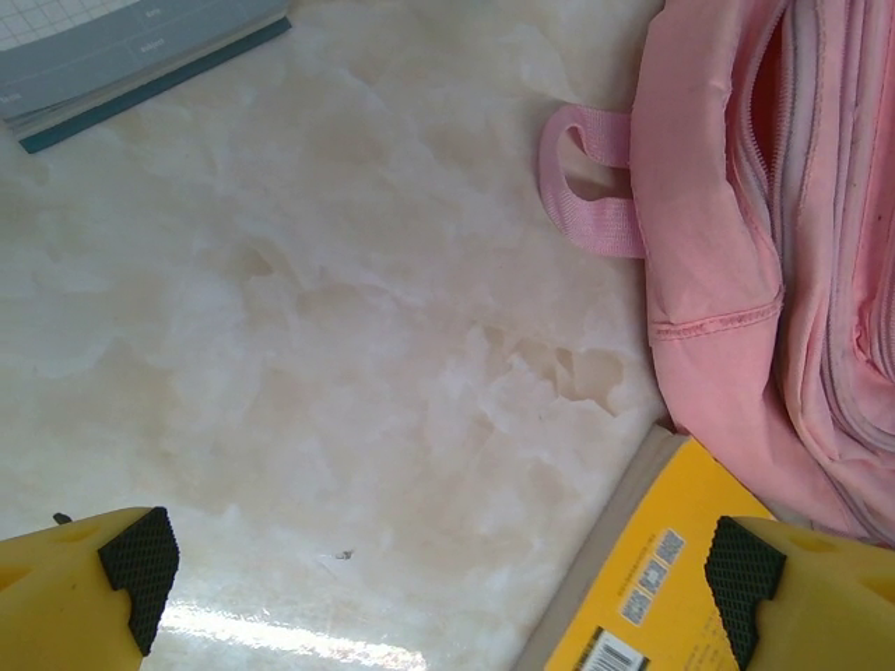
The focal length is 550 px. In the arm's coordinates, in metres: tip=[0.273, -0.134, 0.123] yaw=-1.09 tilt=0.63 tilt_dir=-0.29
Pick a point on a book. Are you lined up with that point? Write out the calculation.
Book: at (79, 59)
Where the gripper would land if lowered vertically: (299, 431)
Gap right in the image ≈ -0.065 m
Gap up in the image ≈ 0.112 m
Image right, in the arm's axes = (cos(yaw), sin(yaw)) = (cos(-1.09), sin(-1.09)) = (0.462, -0.887)
Image up, in the arm's axes = (-sin(yaw), cos(yaw)) = (0.887, 0.462)
Move = gap right * image right + gap up * image up = -0.065 * (0.462, -0.887) + 0.112 * (0.887, 0.462) = (0.069, 0.109) m
New position = tip + move = (0.273, -0.134) + (0.069, 0.109) = (0.342, -0.025) m
Length of the move = sqrt(0.069^2 + 0.109^2) = 0.129 m
Lined up (within 0.02 m)? 0.129 >= 0.02, so no
